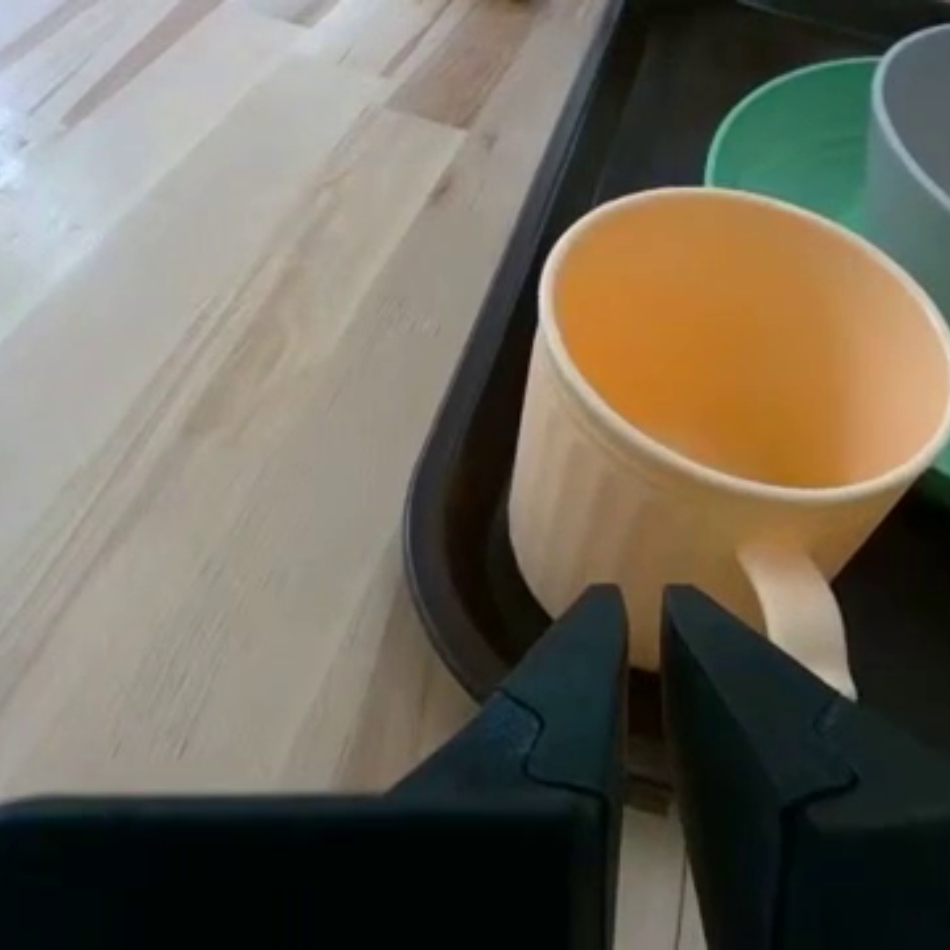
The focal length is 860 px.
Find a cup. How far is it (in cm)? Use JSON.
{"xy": [745, 386], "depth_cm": 22.1}
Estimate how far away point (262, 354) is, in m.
0.270
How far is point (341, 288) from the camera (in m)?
0.294
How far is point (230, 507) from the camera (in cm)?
23.6
